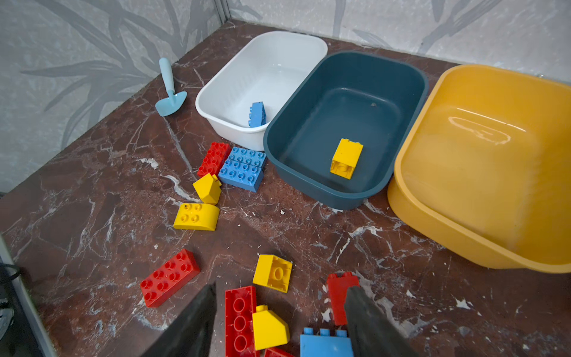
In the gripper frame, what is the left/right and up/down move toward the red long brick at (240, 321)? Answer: Left 3.9 cm and down 13.8 cm
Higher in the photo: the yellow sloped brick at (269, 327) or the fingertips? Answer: The fingertips
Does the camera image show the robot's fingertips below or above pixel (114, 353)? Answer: Above
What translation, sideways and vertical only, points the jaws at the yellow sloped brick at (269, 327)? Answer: Left 0.7 cm and down 12.4 cm
